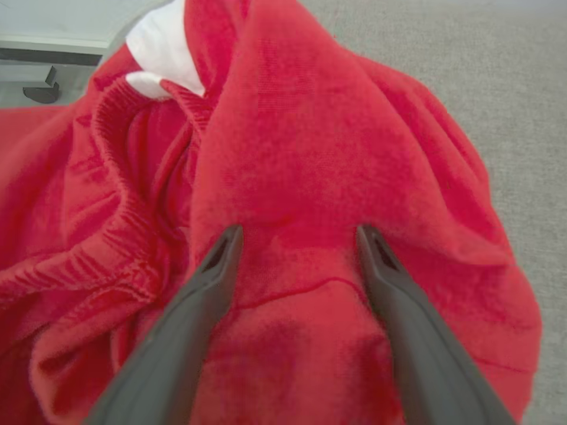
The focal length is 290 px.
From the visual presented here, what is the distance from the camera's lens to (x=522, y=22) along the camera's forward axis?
4.04 inches

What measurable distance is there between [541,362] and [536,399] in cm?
1.1

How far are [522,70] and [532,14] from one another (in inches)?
1.09

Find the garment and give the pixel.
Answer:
[331,147]

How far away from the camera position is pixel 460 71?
0.105 m

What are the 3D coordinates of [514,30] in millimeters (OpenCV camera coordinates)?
(87, -69, 102)

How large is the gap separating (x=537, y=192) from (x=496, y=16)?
73mm

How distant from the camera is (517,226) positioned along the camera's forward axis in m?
0.085

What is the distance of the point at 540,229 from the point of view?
0.083 metres

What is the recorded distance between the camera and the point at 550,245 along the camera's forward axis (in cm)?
8.1

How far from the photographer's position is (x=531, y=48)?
99 millimetres

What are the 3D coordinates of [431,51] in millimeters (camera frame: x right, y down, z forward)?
(58, -63, 110)

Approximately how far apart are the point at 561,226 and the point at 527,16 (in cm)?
8.3

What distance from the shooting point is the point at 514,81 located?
0.098 m

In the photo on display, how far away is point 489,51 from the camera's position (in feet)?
0.343
